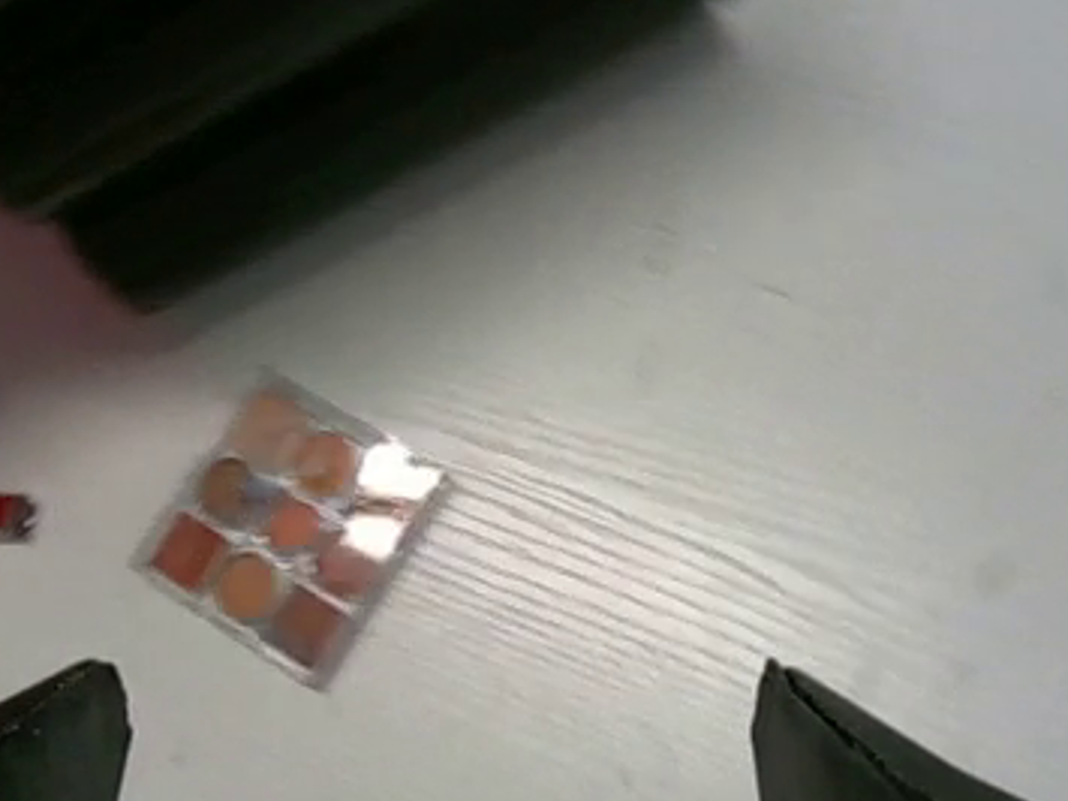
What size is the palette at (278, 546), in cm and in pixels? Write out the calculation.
Real size ~ 7.1 cm
Endpoints: (226, 629), (360, 421)
Size in pixels = sqrt((360 - 226)**2 + (629 - 421)**2) = 247 px
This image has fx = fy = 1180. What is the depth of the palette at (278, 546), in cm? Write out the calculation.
Depth = focal length * real size / size in pixels = 1180 * 7.1 / 247 = 33.9 cm
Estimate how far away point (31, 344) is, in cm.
36.9
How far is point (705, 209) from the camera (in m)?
0.333
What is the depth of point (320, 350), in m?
0.349
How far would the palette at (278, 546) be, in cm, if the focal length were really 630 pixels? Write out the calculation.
Depth = focal length * real size / size in pixels = 630 * 7.1 / 247 = 18.1 cm
